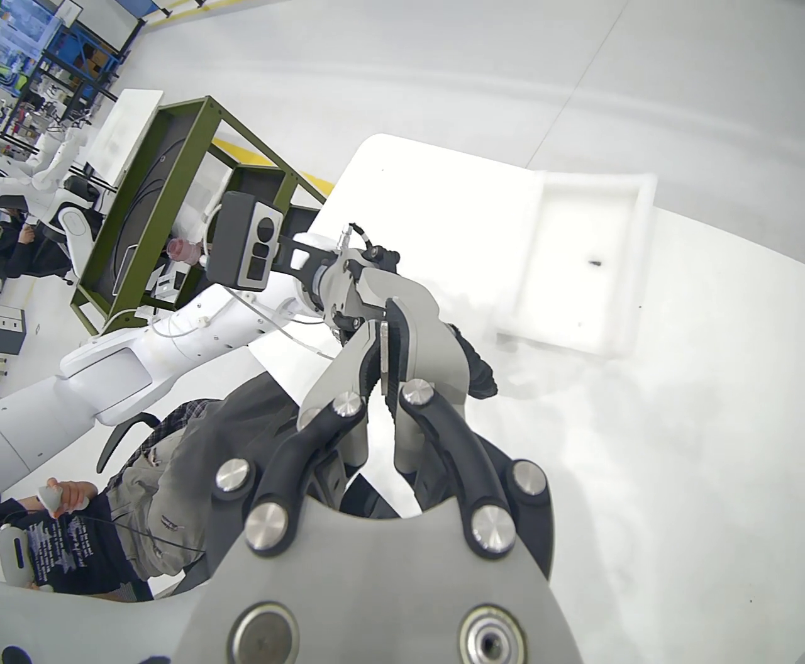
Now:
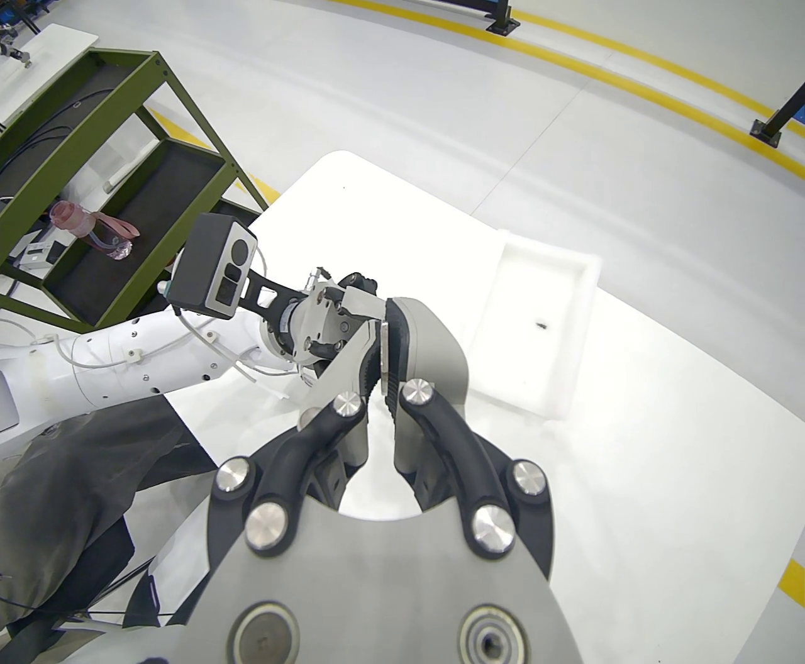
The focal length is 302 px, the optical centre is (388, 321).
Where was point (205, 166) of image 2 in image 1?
[271, 181]
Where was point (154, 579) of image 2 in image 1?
hidden
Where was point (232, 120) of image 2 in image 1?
[287, 131]
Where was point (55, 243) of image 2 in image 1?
[177, 273]
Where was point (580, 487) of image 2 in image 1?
[652, 424]
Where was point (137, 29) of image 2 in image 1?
[192, 71]
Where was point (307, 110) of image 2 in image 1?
[349, 99]
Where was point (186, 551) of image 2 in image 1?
hidden
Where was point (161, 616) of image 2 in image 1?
hidden
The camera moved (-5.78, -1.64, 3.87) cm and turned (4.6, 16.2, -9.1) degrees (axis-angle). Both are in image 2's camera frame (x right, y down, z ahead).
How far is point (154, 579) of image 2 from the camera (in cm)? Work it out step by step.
Same point in image 1: hidden, so can't triangulate
Depth by eye ~ 65.8 cm
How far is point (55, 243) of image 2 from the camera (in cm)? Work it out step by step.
Same point in image 1: (177, 273)
Lens distortion: too large to triangulate
Depth by eye ~ 129.2 cm
